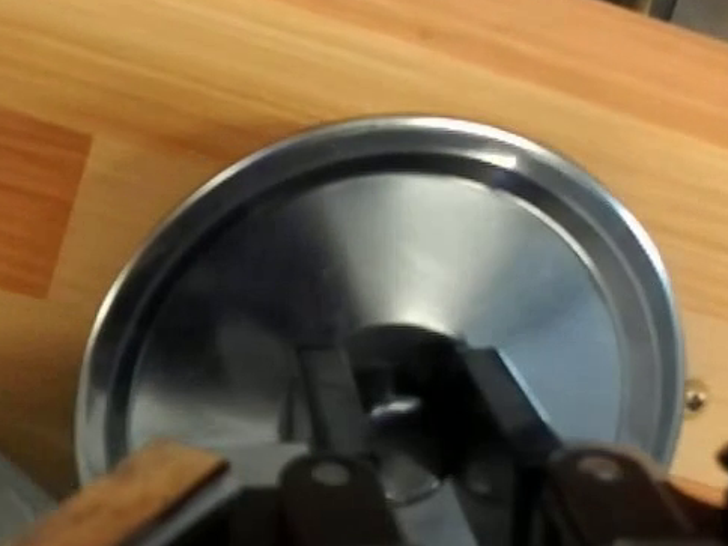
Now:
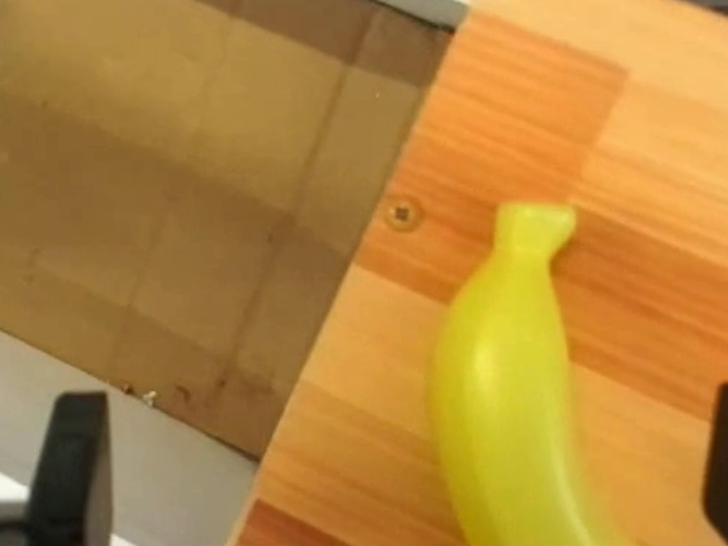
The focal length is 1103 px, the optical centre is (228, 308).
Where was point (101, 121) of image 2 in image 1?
out of view
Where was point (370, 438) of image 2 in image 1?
out of view
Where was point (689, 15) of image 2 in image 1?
out of view
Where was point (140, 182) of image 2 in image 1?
out of view
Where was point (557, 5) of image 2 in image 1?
out of view
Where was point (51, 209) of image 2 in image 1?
out of view
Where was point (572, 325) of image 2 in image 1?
out of view
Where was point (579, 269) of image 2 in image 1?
out of view
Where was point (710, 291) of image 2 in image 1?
out of view
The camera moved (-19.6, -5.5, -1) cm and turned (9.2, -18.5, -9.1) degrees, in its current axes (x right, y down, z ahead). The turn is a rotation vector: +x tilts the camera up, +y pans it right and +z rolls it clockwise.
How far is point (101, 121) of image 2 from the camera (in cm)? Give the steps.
In image 1: out of view, so can't triangulate
Estimated depth ≈ 36.6 cm
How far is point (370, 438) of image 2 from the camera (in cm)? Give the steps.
In image 1: out of view, so can't triangulate
Estimated depth ≈ 25.4 cm
